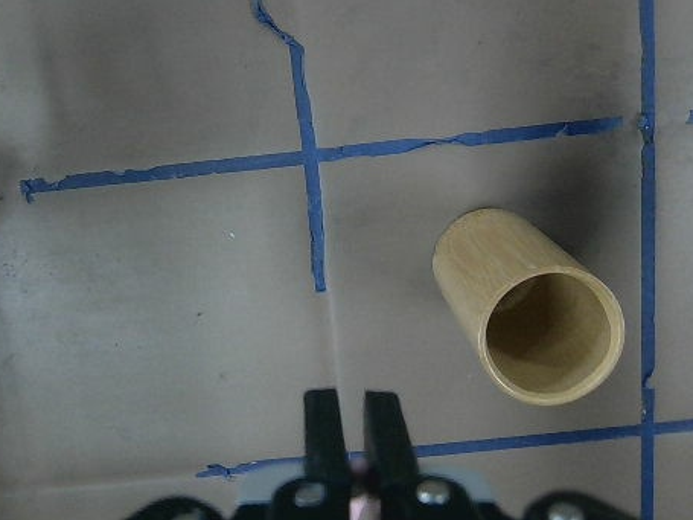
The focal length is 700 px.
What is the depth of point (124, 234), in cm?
51.2
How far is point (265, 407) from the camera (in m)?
0.540
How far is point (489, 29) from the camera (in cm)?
48.1
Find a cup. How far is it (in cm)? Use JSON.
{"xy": [541, 320], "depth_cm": 47.8}
